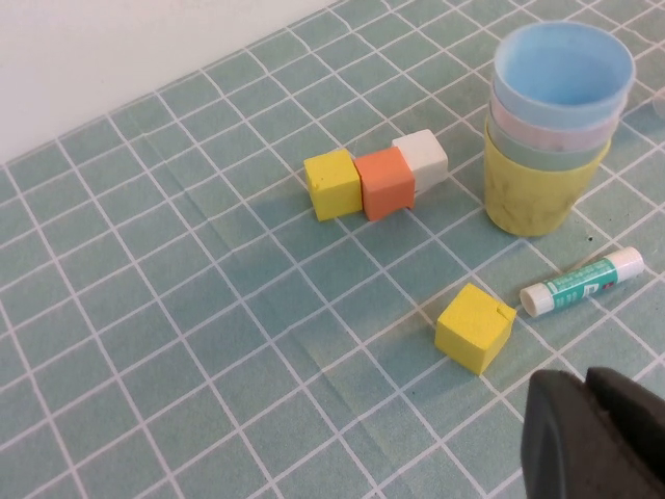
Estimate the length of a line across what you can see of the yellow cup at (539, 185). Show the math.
Physical size ≈ 6.4 cm
Edges: (485, 179), (584, 190)
Size in the image = √((584 - 485)² + (190 - 179)²) = 100 px
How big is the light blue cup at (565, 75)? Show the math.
Physical size ≈ 7.7 cm
Edges: (495, 75), (634, 75)
Size in the image = 634 - 495 = 139 px
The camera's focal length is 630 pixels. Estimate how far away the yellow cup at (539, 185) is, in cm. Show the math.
Depth = focal length · physical size / size in the image = 630 · 6.4 / 100 = 40.3 cm
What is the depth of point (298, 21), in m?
0.63
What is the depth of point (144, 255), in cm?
47.6
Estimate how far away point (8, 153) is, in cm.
54.3
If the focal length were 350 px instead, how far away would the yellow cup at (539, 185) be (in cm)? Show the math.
Depth = focal length · physical size / size in the image = 350 · 6.4 / 100 = 22.4 cm
